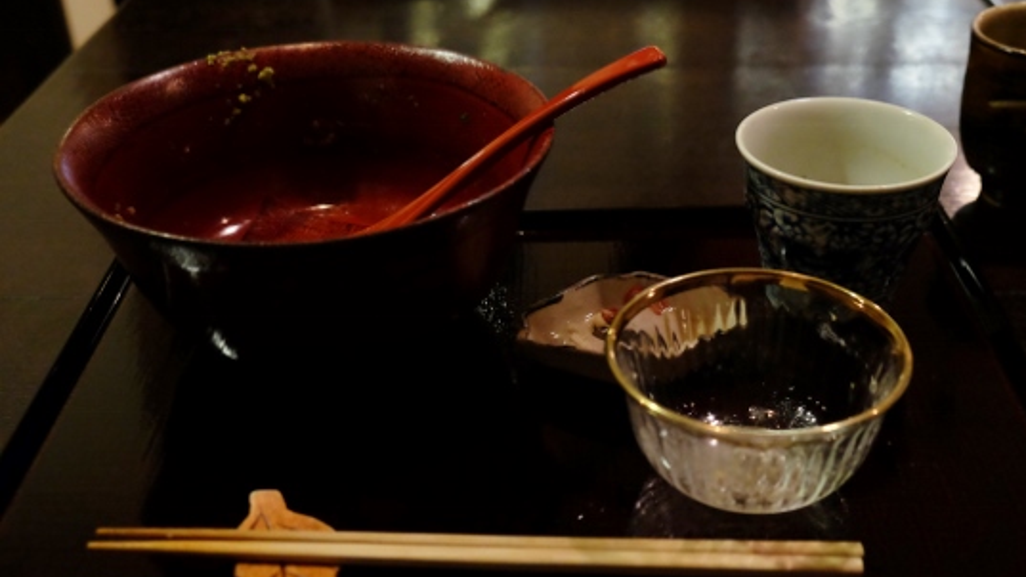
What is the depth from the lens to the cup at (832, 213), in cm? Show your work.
Edge pixels: (736, 146), (957, 146)
Physical size across the view ≈ 8.8 cm
Size in pixels = 957 − 736 = 221 px
Focal length ≈ 1140 px
Distance = focal length × physical size / size in pixels = 1140 × 8.8 / 221 = 45.4 cm
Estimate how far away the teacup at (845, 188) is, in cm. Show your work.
Edge pixels: (737, 149), (958, 149)
Physical size across the view ≈ 8.8 cm
Size in pixels = 958 − 737 = 221 px
Distance = focal length × physical size / size in pixels = 1140 × 8.8 / 221 = 45.4 cm
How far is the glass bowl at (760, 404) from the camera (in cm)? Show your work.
Edge pixels: (609, 366), (914, 366)
Physical size across the view ≈ 9.7 cm
Size in pixels = 914 − 609 = 305 px
Distance = focal length × physical size / size in pixels = 1140 × 9.7 / 305 = 36.3 cm
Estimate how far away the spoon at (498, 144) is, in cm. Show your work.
Edge pixels: (364, 235), (660, 49)
Physical size across the view ≈ 12.8 cm
Size in pixels = √((660 − 364)² + (235 − 49)²) = 350 px
Distance = focal length × physical size / size in pixels = 1140 × 12.8 / 350 = 41.7 cm
